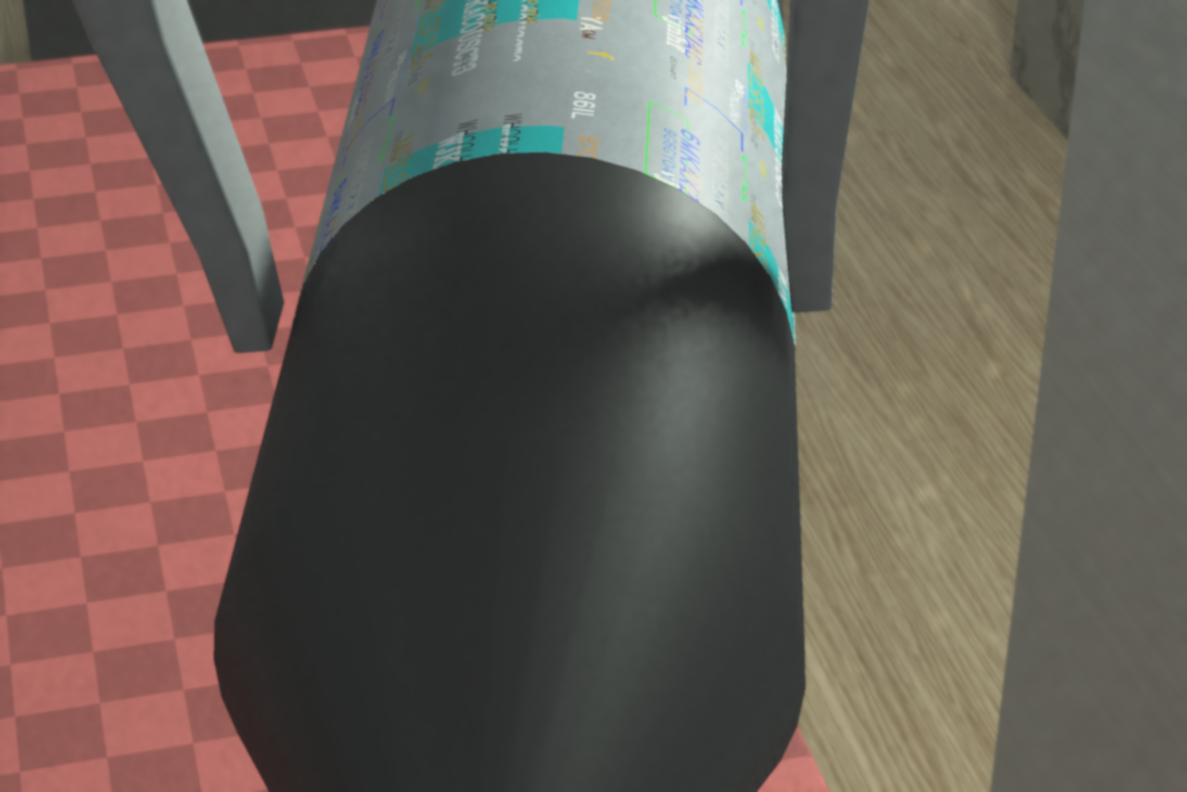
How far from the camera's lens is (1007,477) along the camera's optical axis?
2175mm

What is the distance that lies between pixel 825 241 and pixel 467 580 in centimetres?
10.1

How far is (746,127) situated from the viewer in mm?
437

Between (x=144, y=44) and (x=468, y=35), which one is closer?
(x=144, y=44)

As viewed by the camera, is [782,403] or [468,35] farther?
[468,35]

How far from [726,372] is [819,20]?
0.055 meters

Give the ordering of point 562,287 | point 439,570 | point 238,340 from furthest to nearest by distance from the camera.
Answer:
point 238,340, point 562,287, point 439,570

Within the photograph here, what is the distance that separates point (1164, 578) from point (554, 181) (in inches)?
36.24

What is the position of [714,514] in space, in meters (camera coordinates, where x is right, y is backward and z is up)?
(0.017, -0.340, -0.017)

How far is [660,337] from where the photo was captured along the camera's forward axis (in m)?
0.364

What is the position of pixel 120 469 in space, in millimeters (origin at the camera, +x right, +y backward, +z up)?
(-163, -840, -25)

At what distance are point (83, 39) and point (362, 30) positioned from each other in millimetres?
1309

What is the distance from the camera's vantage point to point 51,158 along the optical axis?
1033mm

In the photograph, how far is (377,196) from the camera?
0.404 m

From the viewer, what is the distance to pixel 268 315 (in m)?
0.413

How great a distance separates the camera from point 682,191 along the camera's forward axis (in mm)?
400

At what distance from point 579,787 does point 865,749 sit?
158.4 centimetres

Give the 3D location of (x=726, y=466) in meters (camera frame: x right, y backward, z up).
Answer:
(0.019, -0.351, -0.010)

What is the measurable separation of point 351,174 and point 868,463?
179.7 cm

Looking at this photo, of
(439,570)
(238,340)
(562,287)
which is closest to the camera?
(439,570)

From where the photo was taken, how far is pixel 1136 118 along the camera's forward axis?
3.967 feet

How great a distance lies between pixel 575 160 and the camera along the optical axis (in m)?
0.396

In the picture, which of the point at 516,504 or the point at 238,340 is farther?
the point at 238,340
